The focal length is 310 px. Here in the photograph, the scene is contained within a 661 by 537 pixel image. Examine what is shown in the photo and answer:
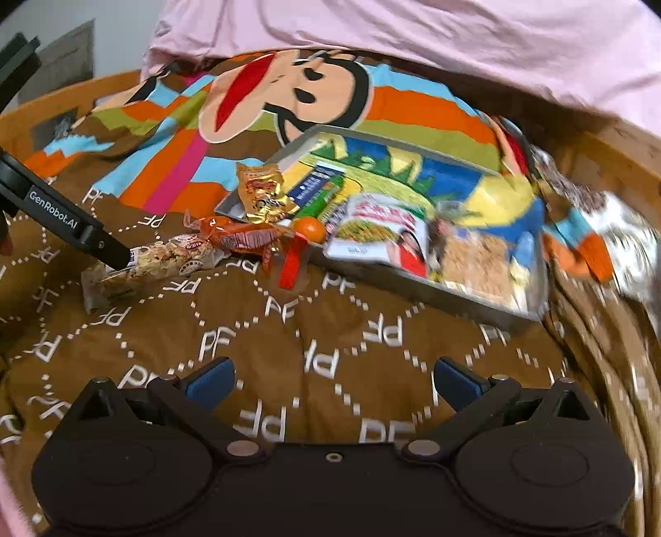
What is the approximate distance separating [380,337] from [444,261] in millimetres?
111

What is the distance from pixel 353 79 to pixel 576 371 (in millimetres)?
584

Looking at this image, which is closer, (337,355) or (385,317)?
(337,355)

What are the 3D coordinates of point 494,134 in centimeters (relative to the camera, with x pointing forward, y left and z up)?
(48.4, -30.8, 28.9)

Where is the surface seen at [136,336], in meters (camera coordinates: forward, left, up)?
(0.197, 0.150, -0.039)

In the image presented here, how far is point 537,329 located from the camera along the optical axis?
248mm

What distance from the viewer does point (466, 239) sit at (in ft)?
1.016

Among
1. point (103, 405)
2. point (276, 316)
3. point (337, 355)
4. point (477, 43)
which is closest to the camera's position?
point (103, 405)

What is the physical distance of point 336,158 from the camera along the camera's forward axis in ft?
1.473

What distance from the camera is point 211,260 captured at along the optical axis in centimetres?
28.5

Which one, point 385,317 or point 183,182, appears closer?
point 385,317

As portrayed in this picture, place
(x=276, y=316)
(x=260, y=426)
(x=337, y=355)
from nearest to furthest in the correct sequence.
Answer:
(x=260, y=426), (x=337, y=355), (x=276, y=316)

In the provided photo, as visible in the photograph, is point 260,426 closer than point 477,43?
Yes

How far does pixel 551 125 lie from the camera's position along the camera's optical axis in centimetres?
56.9

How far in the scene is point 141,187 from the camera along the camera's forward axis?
1.132 feet

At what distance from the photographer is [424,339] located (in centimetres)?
24.1

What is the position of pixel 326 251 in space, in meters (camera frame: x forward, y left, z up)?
(0.272, 0.007, 0.030)

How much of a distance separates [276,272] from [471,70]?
0.575 meters

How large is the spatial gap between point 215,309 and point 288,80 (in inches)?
17.96

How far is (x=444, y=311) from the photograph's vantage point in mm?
265

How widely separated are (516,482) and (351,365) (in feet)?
0.580

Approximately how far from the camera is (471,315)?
0.838ft

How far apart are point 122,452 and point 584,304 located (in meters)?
0.351
